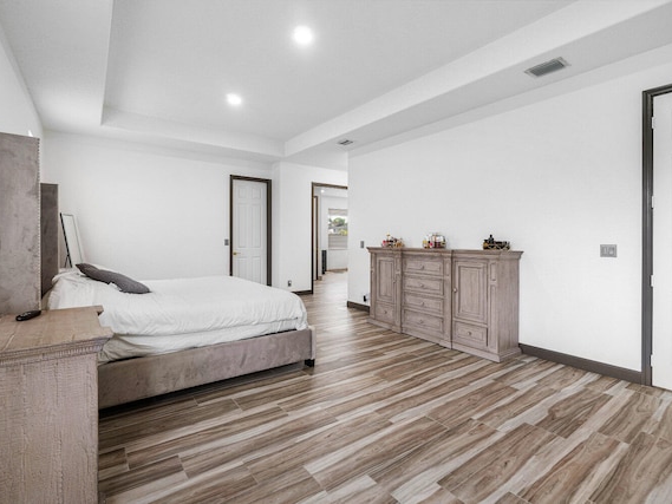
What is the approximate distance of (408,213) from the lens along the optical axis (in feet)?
16.1

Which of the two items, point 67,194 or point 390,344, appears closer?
point 390,344

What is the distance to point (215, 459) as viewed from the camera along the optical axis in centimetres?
184

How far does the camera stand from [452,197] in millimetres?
4322

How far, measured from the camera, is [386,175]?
5.19m

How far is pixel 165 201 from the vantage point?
18.1 ft

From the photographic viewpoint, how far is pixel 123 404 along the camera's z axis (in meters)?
2.40

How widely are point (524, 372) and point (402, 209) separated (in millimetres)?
2594

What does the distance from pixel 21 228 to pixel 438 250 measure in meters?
3.52

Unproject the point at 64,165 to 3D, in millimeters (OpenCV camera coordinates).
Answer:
(-3791, -1203, 4725)

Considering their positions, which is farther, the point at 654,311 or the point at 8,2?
the point at 654,311

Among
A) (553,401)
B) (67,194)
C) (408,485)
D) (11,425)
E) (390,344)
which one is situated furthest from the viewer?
(67,194)

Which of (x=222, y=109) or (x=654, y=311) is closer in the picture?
(x=654, y=311)

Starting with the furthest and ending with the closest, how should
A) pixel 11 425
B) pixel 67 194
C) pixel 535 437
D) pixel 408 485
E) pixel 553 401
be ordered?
pixel 67 194 → pixel 553 401 → pixel 535 437 → pixel 408 485 → pixel 11 425

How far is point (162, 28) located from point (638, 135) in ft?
13.1

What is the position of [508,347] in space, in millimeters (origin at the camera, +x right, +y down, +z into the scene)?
(1743, 969, 3565)

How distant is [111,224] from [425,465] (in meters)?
5.21

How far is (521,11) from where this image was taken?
2612 mm

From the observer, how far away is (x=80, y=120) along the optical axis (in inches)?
168

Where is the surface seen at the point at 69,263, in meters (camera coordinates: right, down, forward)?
(-3.48, 0.15, 4.41)

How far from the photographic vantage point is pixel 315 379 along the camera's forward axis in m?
2.91

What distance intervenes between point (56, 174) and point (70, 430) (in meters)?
4.75

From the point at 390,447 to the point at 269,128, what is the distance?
184 inches
